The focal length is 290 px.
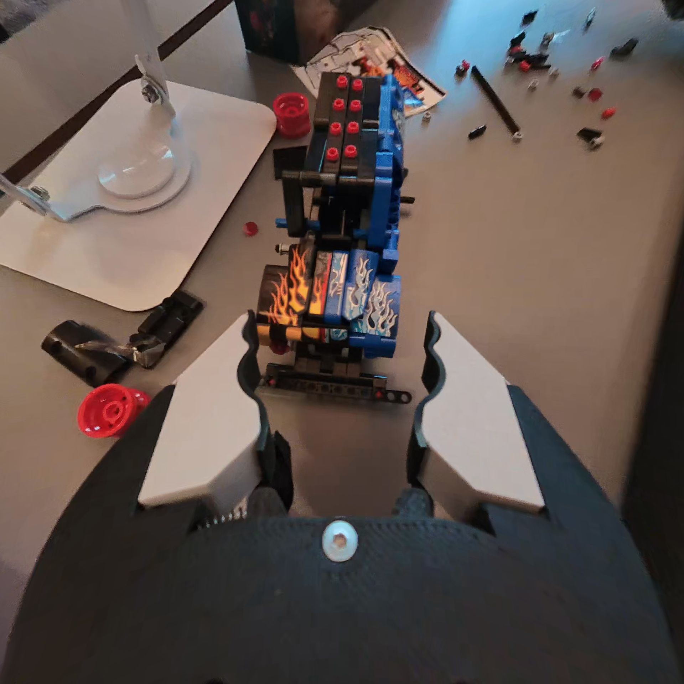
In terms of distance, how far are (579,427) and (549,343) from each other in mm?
55

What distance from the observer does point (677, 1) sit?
27.5 cm

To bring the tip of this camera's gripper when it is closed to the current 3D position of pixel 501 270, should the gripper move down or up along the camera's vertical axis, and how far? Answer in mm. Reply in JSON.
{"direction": "up", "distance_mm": 38}

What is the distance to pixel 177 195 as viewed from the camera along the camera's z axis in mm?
238

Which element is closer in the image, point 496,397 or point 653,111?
point 496,397

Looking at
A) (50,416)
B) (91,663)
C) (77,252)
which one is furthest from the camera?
(77,252)

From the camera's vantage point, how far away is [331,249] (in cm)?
15.2

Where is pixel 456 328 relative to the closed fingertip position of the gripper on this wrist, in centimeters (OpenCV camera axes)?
(8.0, 0.6, 4.9)

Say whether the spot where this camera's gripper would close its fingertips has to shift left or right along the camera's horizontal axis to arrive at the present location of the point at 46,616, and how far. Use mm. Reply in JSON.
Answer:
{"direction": "left", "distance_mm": 46}

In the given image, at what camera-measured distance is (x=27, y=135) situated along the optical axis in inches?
10.58

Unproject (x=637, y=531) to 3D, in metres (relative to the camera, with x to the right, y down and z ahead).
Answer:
(0.153, 0.098, 0.149)

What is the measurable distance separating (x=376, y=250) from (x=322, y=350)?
64mm

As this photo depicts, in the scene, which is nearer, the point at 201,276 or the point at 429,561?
the point at 429,561

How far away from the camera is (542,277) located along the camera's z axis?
0.694ft

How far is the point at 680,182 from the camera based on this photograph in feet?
0.779

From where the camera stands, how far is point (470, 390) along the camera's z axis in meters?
0.086

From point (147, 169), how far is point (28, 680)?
29.8 centimetres

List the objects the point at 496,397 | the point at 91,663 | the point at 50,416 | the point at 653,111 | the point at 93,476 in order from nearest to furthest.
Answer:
1. the point at 91,663
2. the point at 93,476
3. the point at 496,397
4. the point at 50,416
5. the point at 653,111

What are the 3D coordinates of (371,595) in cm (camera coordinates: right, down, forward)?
(0.4, 3.8, 4.3)

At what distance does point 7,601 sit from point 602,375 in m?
0.371

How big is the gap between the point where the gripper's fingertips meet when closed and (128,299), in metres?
0.165

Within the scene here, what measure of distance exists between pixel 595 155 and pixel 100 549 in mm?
385

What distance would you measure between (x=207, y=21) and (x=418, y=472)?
498mm

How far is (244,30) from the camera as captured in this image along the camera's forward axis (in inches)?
11.38

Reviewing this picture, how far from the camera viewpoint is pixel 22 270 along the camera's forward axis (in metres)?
0.217

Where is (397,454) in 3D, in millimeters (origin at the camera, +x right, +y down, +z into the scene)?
(34, 69, 175)

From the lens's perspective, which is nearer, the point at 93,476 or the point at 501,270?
the point at 93,476
